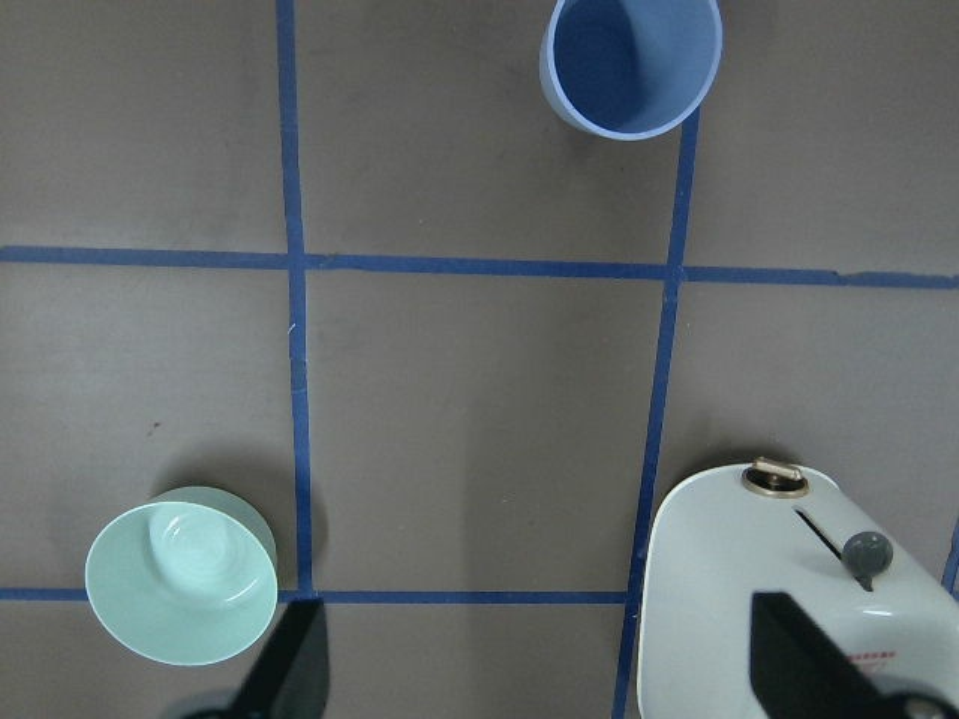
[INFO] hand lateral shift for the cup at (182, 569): 22.3 cm to the left
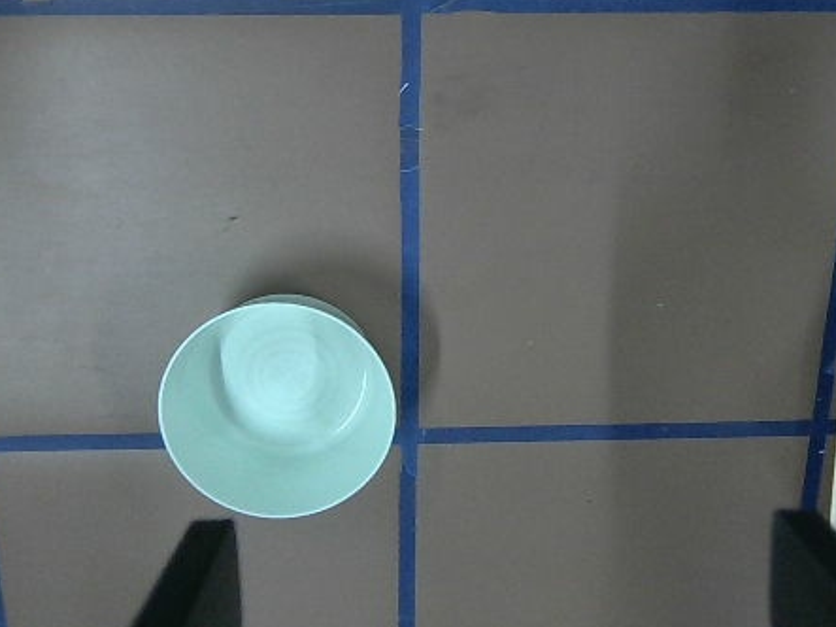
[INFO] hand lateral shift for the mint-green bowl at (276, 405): 10.1 cm to the left
